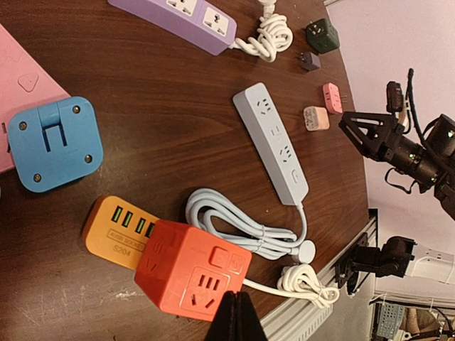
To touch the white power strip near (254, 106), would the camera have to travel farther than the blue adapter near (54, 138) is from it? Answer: yes
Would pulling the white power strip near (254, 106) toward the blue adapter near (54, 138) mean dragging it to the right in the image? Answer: no
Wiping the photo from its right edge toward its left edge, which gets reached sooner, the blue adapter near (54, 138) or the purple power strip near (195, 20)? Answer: the purple power strip
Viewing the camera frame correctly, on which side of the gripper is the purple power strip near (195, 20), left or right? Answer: left
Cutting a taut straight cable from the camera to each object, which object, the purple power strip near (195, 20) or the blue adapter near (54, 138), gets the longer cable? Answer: the purple power strip
